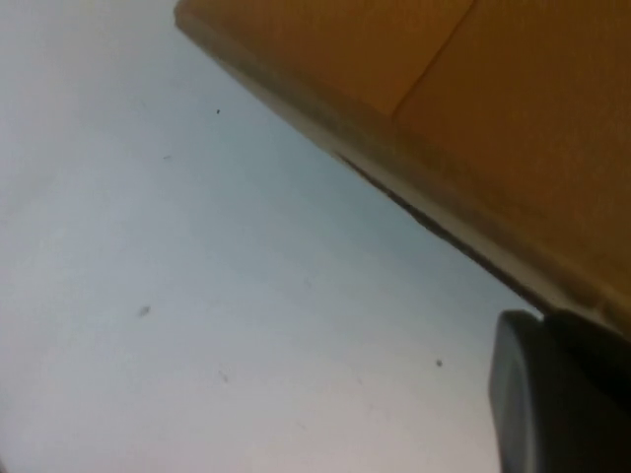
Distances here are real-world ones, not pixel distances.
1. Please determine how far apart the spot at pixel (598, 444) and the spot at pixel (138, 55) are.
51.4 cm
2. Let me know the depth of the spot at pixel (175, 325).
40.1 cm
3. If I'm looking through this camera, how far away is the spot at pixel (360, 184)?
40.5 cm
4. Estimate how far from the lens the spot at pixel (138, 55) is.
51.6 cm
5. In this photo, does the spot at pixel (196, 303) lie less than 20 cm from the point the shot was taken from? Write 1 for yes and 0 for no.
0
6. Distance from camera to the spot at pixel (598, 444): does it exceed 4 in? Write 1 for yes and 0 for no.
0
